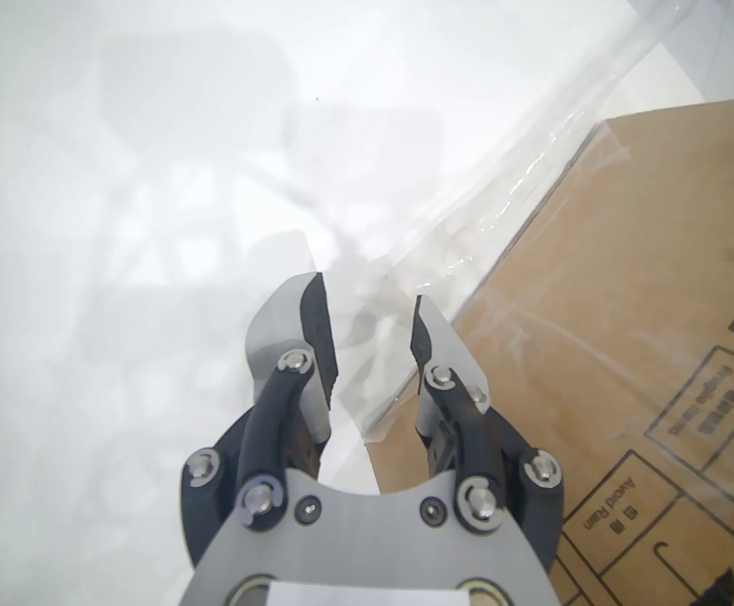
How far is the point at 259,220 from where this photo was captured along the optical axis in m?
0.14

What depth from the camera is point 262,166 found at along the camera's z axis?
0.417 ft

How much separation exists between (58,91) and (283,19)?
89 mm

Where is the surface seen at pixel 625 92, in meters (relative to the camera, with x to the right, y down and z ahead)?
(0.147, -0.119, 0.155)

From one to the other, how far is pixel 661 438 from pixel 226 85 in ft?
0.63

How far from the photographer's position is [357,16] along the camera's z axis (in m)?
0.12

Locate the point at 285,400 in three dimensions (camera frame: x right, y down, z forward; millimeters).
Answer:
(-21, 25, 77)

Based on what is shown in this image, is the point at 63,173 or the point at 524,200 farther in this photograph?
the point at 524,200

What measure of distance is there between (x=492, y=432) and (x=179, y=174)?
0.15 m

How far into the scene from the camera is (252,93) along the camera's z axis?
11.7 centimetres

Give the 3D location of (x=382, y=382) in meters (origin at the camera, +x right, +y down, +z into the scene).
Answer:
(0.009, 0.049, 0.183)

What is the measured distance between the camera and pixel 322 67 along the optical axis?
4.70 inches

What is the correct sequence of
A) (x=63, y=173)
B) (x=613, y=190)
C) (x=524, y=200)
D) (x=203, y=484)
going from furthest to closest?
(x=524, y=200) > (x=613, y=190) > (x=63, y=173) > (x=203, y=484)

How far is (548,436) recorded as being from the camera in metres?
0.11

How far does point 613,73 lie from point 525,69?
6.0cm

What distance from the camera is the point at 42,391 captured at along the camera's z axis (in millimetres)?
137

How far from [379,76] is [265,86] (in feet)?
0.16

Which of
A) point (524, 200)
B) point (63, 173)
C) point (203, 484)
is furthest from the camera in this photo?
point (524, 200)

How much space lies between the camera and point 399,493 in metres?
0.06

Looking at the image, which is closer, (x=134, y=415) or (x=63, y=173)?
(x=63, y=173)

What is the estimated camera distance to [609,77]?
0.15m

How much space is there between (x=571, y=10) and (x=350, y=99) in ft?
0.41
